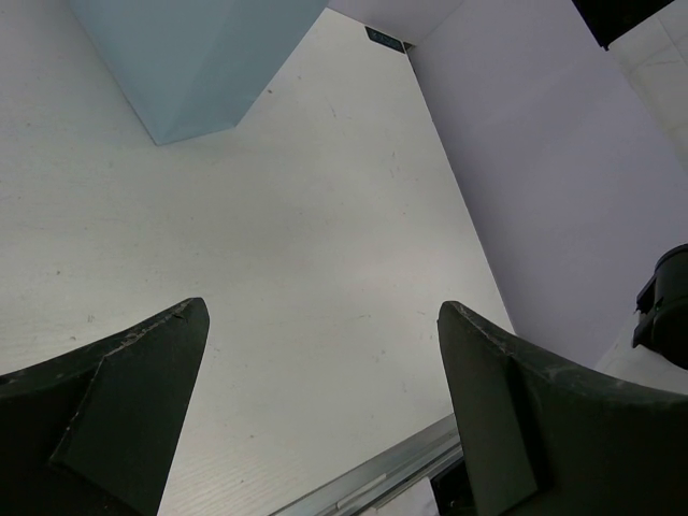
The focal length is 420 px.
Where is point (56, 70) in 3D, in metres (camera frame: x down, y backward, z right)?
(-0.183, -0.398, -0.267)

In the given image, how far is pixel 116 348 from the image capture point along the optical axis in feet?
0.32

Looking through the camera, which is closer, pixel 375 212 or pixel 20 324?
pixel 20 324

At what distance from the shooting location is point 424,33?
88.1 centimetres

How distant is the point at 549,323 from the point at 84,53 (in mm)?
795

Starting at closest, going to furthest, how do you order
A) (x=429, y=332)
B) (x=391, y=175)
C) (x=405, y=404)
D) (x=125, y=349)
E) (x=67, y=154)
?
(x=125, y=349) < (x=67, y=154) < (x=405, y=404) < (x=429, y=332) < (x=391, y=175)

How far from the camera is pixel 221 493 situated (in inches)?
14.18

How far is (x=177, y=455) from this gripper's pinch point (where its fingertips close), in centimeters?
27.7

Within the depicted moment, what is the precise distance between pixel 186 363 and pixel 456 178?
2.687 ft

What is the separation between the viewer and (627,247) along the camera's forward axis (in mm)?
667

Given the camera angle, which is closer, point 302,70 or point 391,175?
point 302,70

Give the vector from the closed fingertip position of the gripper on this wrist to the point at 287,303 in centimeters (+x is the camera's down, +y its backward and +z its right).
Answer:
(3.0, -32.2, -4.8)

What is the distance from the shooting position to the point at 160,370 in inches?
4.44

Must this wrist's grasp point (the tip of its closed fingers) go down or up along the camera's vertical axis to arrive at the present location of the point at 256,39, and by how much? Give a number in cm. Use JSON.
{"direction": "up", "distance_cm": 21.1}

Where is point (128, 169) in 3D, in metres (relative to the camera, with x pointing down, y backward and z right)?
(-0.091, -0.409, -0.202)

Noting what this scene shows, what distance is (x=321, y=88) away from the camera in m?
0.65

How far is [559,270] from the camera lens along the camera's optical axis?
0.74 metres

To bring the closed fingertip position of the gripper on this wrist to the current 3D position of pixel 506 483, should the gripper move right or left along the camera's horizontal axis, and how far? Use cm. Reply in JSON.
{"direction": "right", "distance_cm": 4.2}

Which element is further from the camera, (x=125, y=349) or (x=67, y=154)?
(x=67, y=154)

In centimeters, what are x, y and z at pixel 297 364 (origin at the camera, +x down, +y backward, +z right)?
(11.0, -45.1, -4.1)

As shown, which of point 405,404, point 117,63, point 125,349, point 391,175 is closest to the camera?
point 125,349

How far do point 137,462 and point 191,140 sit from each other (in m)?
0.43

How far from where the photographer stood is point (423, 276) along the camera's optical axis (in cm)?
63.9

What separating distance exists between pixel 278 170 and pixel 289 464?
0.34 meters

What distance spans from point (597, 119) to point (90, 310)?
2.502 ft

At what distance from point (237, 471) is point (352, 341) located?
0.639ft

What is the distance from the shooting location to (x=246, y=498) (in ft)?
1.22
